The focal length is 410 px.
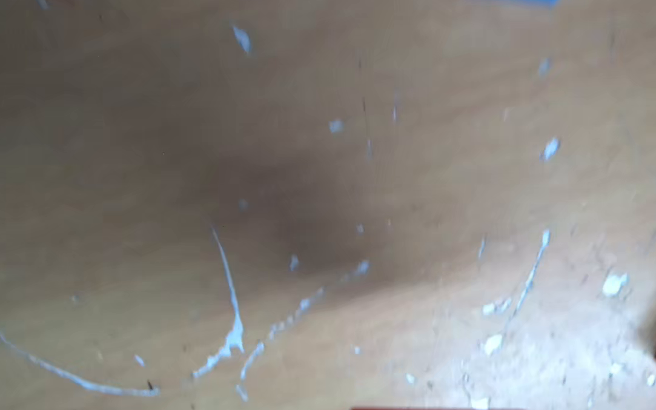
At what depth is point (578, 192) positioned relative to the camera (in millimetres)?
130

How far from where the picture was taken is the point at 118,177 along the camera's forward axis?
166mm

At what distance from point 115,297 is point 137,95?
0.227 feet

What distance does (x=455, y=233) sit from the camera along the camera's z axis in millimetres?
141

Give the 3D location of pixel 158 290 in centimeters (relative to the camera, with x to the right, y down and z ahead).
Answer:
(-6.0, 3.1, 16.9)

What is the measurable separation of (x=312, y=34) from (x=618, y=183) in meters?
0.12

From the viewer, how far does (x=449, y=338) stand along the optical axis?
14.6cm

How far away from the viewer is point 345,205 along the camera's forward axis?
0.15m

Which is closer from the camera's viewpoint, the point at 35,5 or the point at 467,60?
the point at 467,60

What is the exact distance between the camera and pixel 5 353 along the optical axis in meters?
0.18

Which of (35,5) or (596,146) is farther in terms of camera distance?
(35,5)

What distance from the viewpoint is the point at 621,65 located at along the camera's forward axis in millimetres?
123

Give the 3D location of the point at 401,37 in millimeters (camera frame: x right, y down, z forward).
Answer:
(25, -50, 139)

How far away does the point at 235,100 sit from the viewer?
15.4 cm

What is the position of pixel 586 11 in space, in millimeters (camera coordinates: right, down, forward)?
(84, -59, 124)

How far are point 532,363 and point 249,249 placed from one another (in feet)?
0.38

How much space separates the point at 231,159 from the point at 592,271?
0.14 m

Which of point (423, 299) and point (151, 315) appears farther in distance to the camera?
point (151, 315)

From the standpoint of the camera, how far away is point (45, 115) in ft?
0.55

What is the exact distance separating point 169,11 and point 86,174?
6.0cm

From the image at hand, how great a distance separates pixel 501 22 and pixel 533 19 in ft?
0.03
